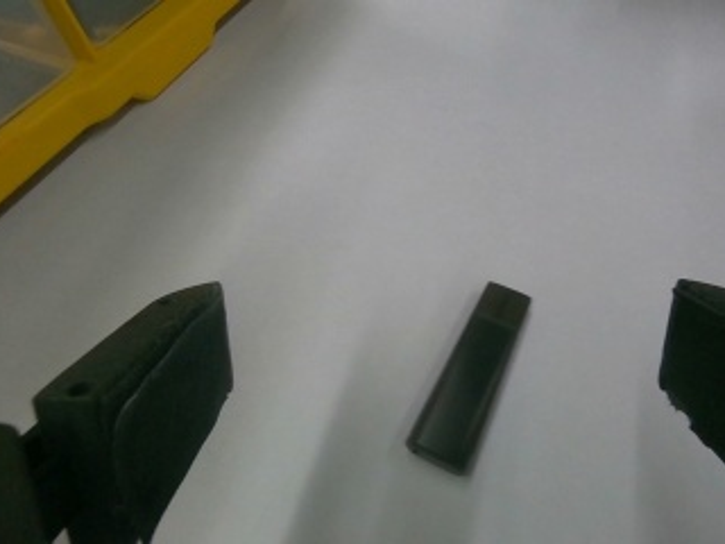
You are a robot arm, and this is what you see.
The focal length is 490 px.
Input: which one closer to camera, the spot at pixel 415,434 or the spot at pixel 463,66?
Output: the spot at pixel 415,434
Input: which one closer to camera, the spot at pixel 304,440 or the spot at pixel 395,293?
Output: the spot at pixel 304,440
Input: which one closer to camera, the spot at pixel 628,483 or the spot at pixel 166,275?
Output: the spot at pixel 628,483
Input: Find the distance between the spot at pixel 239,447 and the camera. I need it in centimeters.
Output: approx. 15 centimeters
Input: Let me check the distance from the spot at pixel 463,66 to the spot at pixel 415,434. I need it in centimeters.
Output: approx. 19 centimeters
